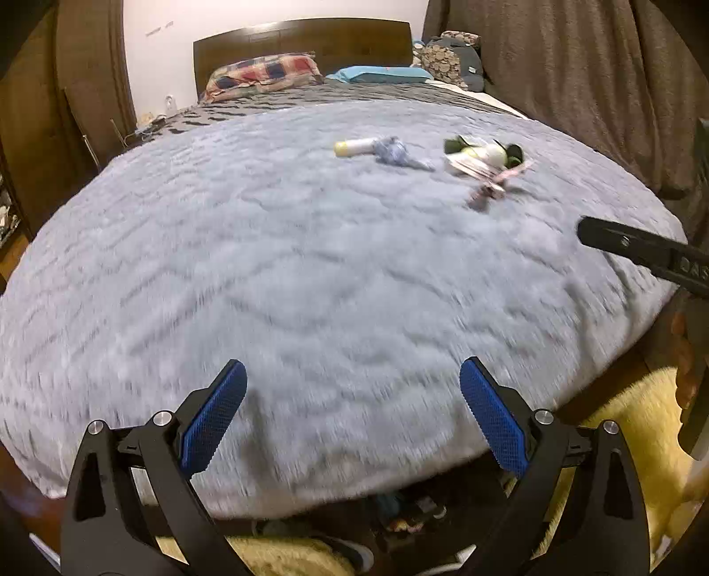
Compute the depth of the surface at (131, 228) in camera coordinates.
The camera is separated from the surface at (131, 228) by 21.4 centimetres.
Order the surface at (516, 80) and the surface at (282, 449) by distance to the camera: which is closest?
The surface at (516, 80) and the surface at (282, 449) differ in depth, and the closer of them is the surface at (282, 449).
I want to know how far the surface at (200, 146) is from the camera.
The distance from the camera to the surface at (200, 146) is 39.5 centimetres.
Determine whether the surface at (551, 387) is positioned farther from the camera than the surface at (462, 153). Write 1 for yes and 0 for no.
0
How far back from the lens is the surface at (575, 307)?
The distance from the camera to the surface at (575, 307) is 14.9 centimetres.
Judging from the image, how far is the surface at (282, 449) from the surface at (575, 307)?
The surface at (282, 449) and the surface at (575, 307) sit about 20.5 centimetres from each other.
